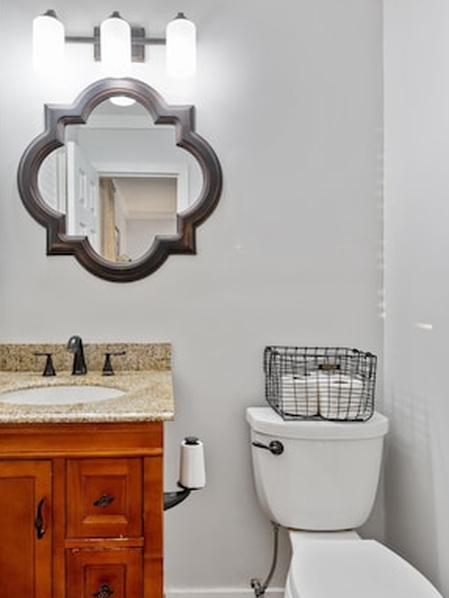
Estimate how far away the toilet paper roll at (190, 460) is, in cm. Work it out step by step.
Opposite edges: (192, 437), (192, 490)
Real size: about 15.7 cm
Apparent size = 490 - 437 = 53 px
Focal length: about 510 px
Distance = focal length * real size / apparent size = 510 * 15.7 / 53 = 151.1 cm
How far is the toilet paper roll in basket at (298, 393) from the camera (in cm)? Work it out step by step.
Opposite edges: (298, 374), (298, 416)
Real size: about 13.4 cm
Apparent size = 416 - 374 = 42 px
Distance = focal length * real size / apparent size = 510 * 13.4 / 42 = 162.7 cm
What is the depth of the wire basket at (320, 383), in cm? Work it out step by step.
Opposite edges: (264, 382), (376, 385)
Real size: about 36.6 cm
Apparent size = sqrt((376 - 264)^2 + (385 - 382)^2) = 112 px
Distance = focal length * real size / apparent size = 510 * 36.6 / 112 = 166.7 cm
